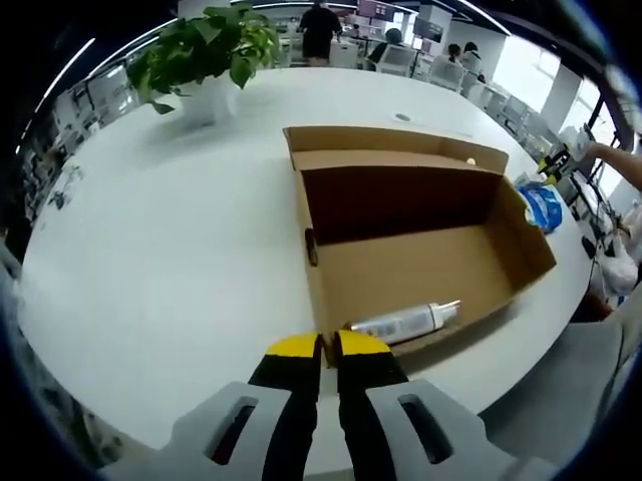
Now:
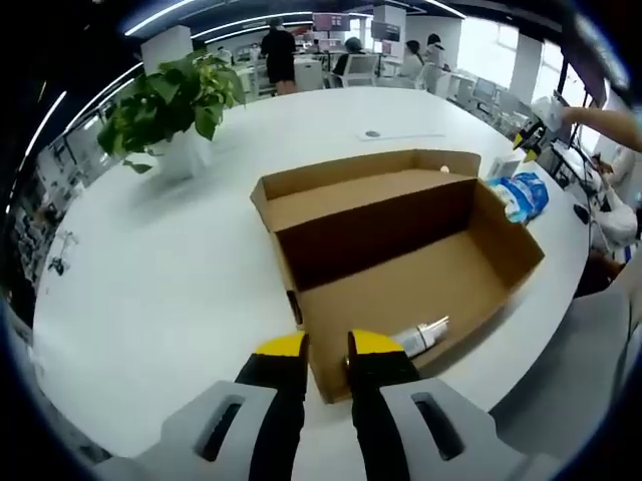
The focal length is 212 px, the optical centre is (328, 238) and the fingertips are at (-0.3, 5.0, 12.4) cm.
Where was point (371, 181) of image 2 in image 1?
[398, 155]
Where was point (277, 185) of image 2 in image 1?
[304, 138]
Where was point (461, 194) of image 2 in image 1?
[485, 188]
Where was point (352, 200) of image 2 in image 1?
[382, 161]
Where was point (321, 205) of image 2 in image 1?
[350, 159]
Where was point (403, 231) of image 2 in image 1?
[425, 208]
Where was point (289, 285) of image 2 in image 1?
[309, 223]
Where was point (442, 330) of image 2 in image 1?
[452, 314]
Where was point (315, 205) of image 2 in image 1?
[343, 159]
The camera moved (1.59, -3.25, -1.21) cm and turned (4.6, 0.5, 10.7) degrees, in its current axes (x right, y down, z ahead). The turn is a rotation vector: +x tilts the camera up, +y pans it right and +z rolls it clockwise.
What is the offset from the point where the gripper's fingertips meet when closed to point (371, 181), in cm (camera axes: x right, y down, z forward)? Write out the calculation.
Match in image 1: (398, 155)
Lens distortion: too large to triangulate
Depth by eye ≈ 31.6 cm
Right of the camera ≈ 6.6 cm
Down from the camera ≈ -8.8 cm
Offset = (right, down, depth) - fingertips = (6.6, -8.8, 31.6) - (-0.3, 5.0, 12.4) = (6.9, -13.8, 19.2) cm
Between the fingers? no
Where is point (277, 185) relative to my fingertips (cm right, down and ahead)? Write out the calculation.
Match in image 1: (304, 138)
Lens distortion: too large to triangulate
Depth by eye ≈ 32.4 cm
Right of the camera ≈ -8.2 cm
Down from the camera ≈ -8.4 cm
Offset = (right, down, depth) - fingertips = (-8.2, -8.4, 32.4) - (-0.3, 5.0, 12.4) = (-7.9, -13.4, 20.0) cm
Between the fingers? no
